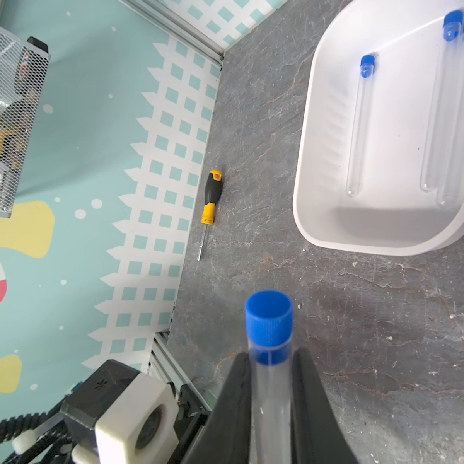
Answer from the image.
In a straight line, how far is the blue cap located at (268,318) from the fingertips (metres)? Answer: The gap between the jaw tips and the blue cap located at (268,318) is about 0.025 m.
